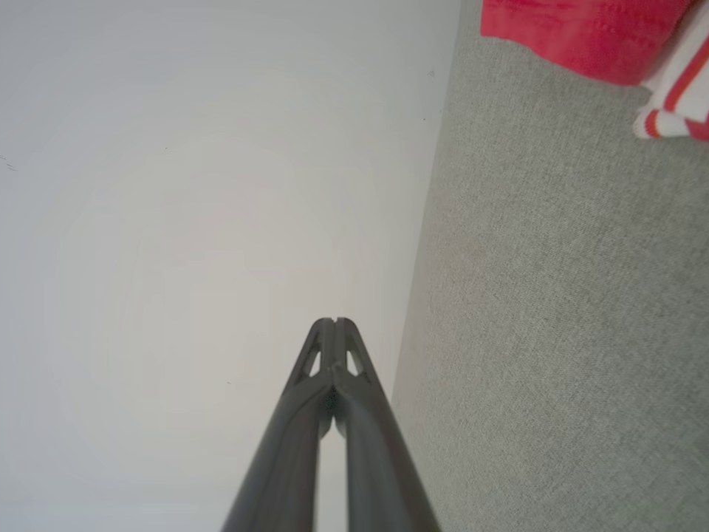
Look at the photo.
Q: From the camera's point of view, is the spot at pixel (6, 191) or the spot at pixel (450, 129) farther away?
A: The spot at pixel (6, 191).
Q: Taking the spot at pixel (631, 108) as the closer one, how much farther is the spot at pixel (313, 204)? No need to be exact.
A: 449 millimeters.
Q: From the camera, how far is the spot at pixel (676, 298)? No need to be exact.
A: 129 millimeters.
